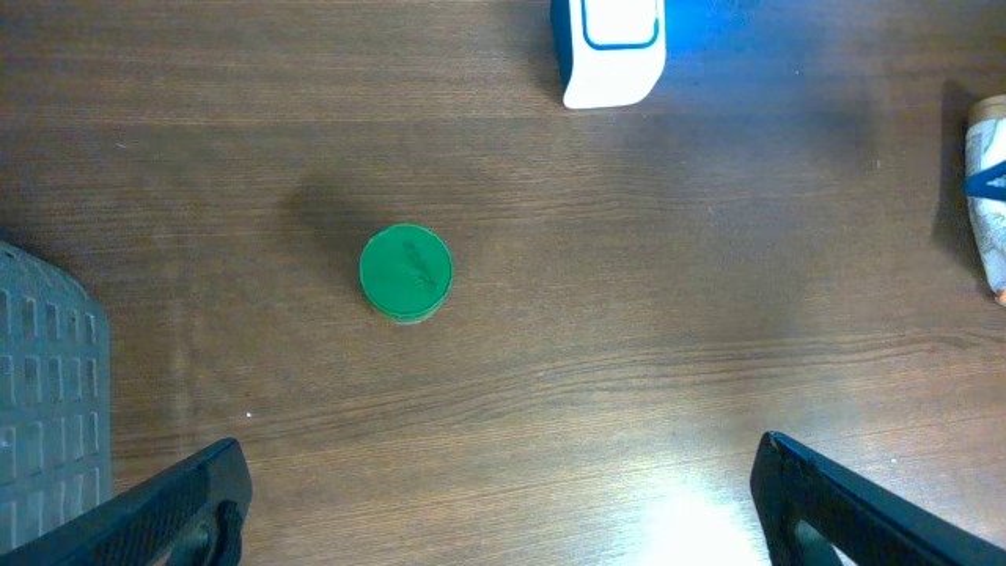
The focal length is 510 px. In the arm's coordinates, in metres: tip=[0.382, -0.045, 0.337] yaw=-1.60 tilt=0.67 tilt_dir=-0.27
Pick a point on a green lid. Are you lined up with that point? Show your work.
Green lid: at (406, 266)
Spot straight below the gripper: (424, 400)
Offset right in the image ≈ -0.020 m
Offset up in the image ≈ 0.096 m
Image right, in the arm's axes = (cos(yaw), sin(yaw)) = (cos(-1.60), sin(-1.60)) = (-0.029, -1.000)
Image up, in the arm's axes = (-sin(yaw), cos(yaw)) = (1.000, -0.029)
Move = offset right × image right + offset up × image up = -0.020 × (-0.029, -1.000) + 0.096 × (1.000, -0.029) = (0.097, 0.017) m
Target = tip + move = (0.382, -0.045) + (0.097, 0.017) = (0.479, -0.028) m
Distance to move = √(0.097² + 0.017²) = 0.098 m
Lined up (within 0.02 m)? 0.098 ≥ 0.02, so no
